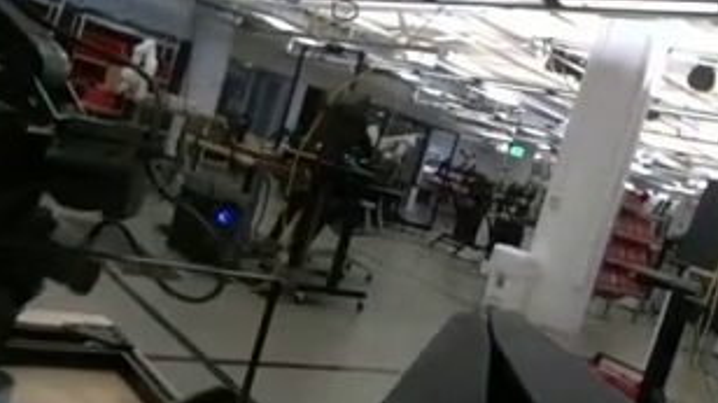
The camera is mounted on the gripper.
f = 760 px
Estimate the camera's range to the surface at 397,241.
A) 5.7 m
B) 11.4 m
A
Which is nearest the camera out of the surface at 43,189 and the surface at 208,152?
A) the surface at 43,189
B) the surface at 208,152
A
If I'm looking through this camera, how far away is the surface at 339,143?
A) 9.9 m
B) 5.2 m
B
